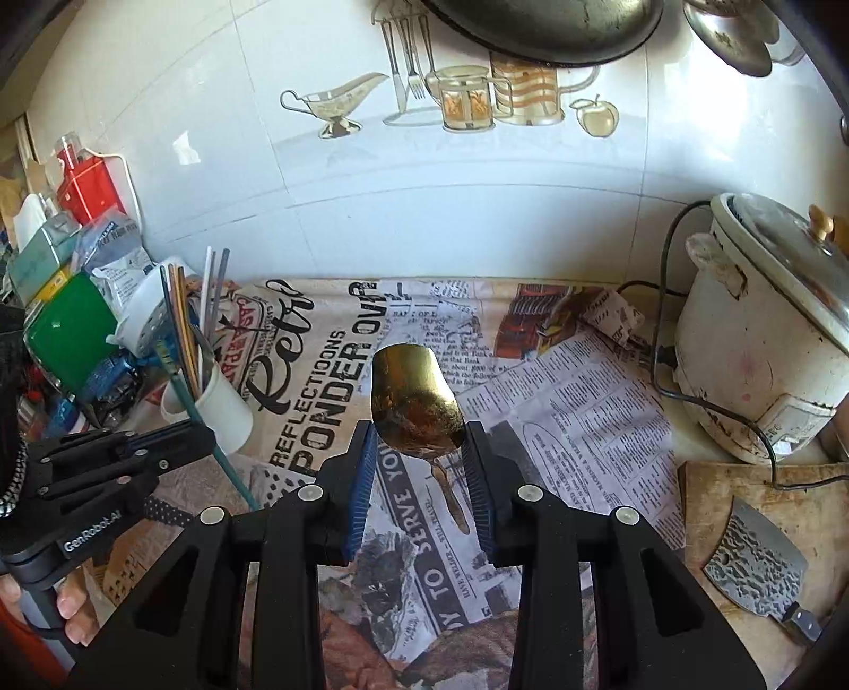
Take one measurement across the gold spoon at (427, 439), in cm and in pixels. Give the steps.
Physical size ≈ 2.4 cm
Edge pixels: (401, 452), (464, 422)
Apparent size = √((464 − 401)² + (452 − 422)²) = 70 px
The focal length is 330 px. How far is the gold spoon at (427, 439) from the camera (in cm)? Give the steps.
Distance from the camera = focal length × physical size / apparent size = 330 × 2.4 / 70 = 11.3 cm
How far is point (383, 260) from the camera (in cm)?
43.3
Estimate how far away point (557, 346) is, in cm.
37.4
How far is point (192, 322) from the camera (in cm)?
45.7
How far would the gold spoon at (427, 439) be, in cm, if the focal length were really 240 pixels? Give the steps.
Distance from the camera = focal length × physical size / apparent size = 240 × 2.4 / 70 = 8.2 cm
